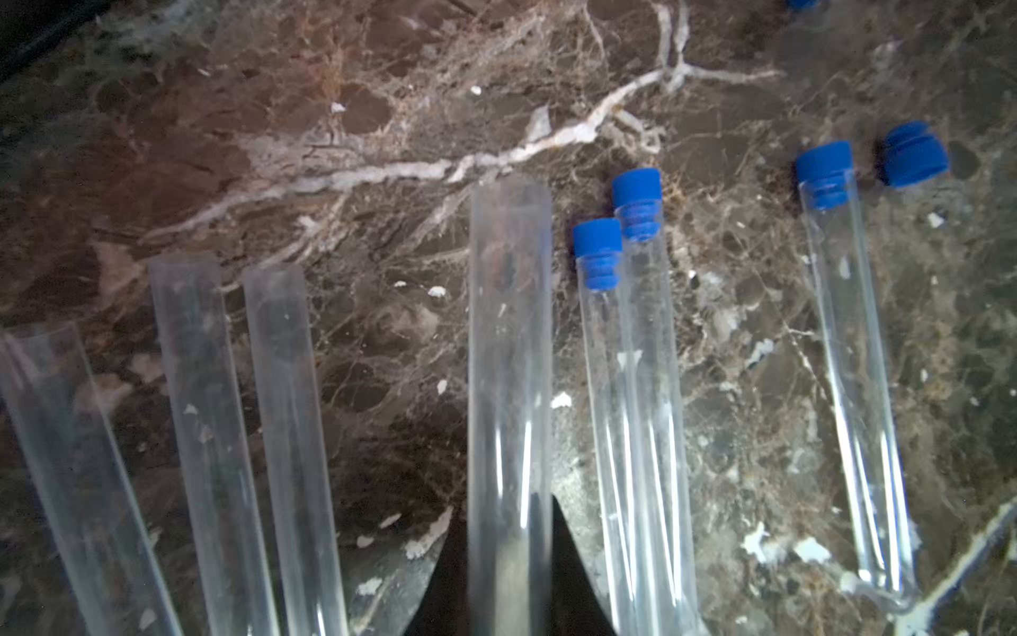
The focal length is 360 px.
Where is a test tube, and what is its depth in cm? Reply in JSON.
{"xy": [100, 577], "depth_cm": 9.9}
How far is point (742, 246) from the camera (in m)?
0.14
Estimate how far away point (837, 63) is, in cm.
14.7
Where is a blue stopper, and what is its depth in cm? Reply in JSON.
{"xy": [824, 164], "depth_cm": 12.9}
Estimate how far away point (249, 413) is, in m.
0.11
